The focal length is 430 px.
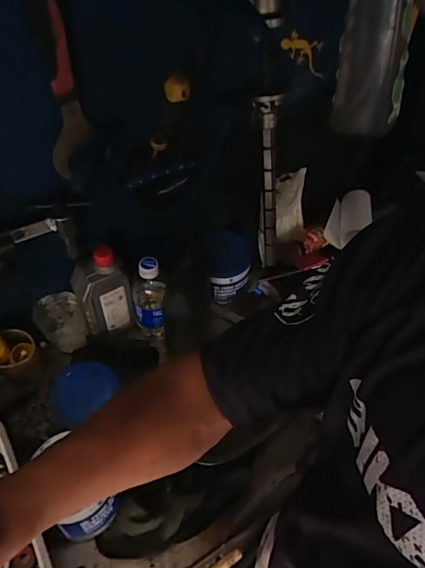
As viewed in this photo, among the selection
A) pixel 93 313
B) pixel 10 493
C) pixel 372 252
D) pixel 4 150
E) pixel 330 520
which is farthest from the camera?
pixel 93 313

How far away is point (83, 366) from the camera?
0.666m

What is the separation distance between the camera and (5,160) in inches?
20.23

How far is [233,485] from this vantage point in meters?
0.586

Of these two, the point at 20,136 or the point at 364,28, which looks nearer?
the point at 364,28

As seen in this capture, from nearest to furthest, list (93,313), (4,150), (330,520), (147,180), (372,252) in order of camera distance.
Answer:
1. (372,252)
2. (330,520)
3. (4,150)
4. (147,180)
5. (93,313)

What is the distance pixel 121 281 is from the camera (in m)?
0.678

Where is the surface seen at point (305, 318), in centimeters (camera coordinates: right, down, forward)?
(7.3, 2.7, 33.8)

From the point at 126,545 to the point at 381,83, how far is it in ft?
1.905

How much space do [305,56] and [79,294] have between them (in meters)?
0.498

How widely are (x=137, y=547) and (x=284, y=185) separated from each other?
0.584 meters

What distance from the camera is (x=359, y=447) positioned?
0.998 ft

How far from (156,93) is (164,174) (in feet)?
0.549

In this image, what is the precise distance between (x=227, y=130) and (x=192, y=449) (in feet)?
1.441

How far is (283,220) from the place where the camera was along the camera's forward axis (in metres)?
0.806

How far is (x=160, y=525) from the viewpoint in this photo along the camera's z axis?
54.4 cm

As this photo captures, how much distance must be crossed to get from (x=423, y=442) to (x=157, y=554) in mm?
425

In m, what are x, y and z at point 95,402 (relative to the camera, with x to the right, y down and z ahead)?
(-0.177, 0.178, 0.655)

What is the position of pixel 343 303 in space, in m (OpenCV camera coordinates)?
(0.093, 0.013, 0.306)

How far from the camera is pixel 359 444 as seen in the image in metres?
0.306

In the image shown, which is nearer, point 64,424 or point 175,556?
point 175,556

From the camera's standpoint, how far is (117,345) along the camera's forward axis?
708 mm

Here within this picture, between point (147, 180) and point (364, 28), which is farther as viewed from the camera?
point (147, 180)
